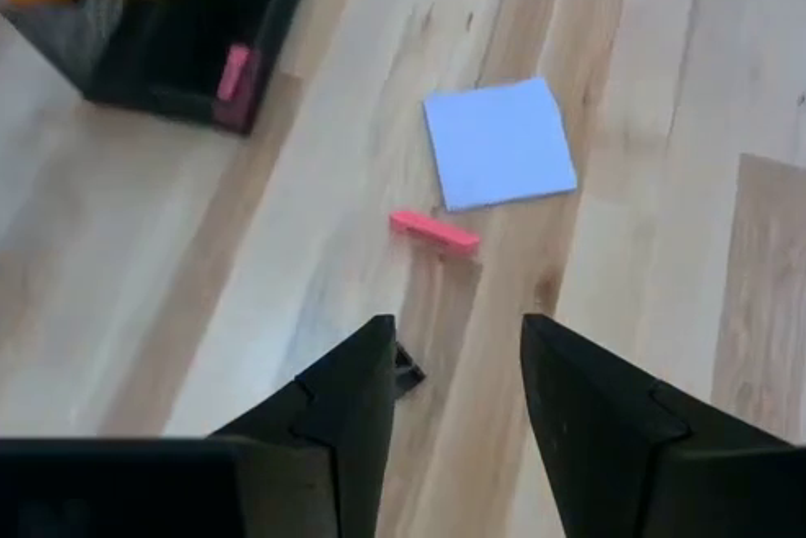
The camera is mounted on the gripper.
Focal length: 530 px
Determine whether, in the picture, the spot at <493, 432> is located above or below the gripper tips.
Below.
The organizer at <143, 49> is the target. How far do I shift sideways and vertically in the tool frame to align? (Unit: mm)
171 millimetres to the left; 60 millimetres up.
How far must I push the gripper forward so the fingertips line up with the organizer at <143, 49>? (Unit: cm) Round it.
~24 centimetres.
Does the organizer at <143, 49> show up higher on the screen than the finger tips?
Yes.
